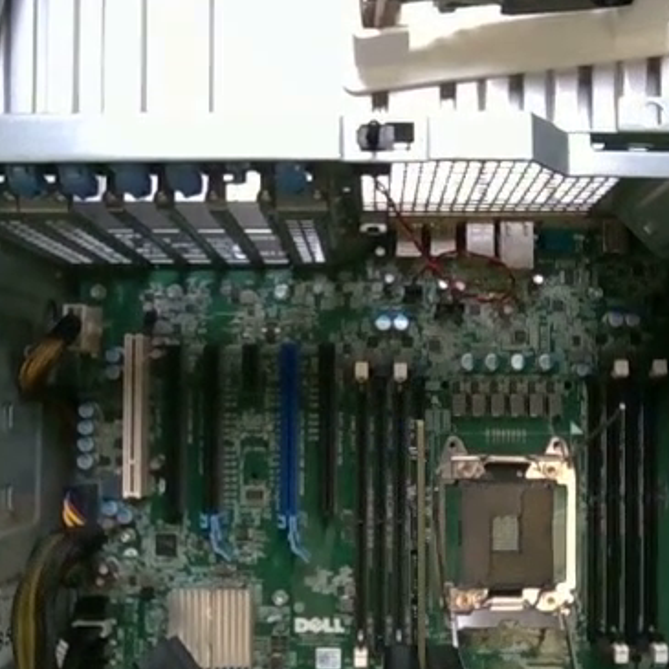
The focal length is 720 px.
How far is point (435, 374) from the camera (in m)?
0.392
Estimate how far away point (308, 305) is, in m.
0.394
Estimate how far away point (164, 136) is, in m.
0.243
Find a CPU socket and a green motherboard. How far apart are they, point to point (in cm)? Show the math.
CPU socket: at (506, 506), depth ≈ 38.9 cm
Green motherboard: at (279, 424), depth ≈ 38.7 cm
Difference in the image plane ≈ 13.0 cm
Depth difference = 38.9 - 38.7 = 0.2 cm
Distance = √(difference in the image plane² + depth difference²) = √(13.0² + 0.2²) = 13.0 cm
